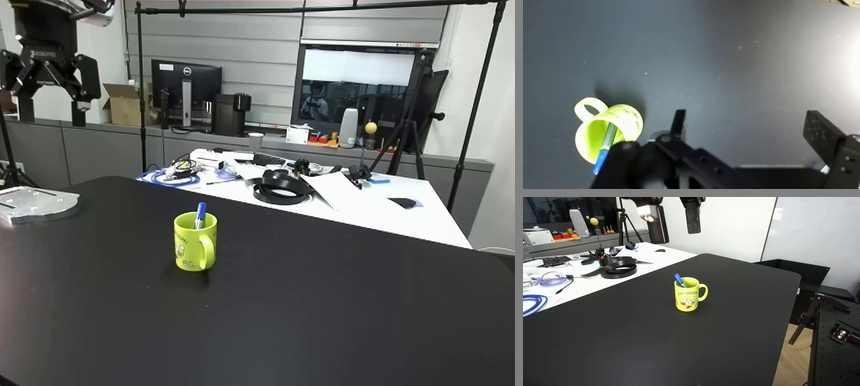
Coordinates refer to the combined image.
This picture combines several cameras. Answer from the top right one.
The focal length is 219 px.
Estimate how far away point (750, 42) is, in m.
0.428
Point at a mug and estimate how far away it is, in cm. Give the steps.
Position in the image: (624, 119)
Edge pixels: (576, 147), (626, 104)
Span in pixels = √((626 − 576)² + (147 − 104)²) = 66 px
Physical span ≈ 11.4 cm
Depth = focal length × physical span ÷ span in pixels = 219 × 11.4 ÷ 66 = 37.8 cm
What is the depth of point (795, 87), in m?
0.447
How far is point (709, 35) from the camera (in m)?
0.425
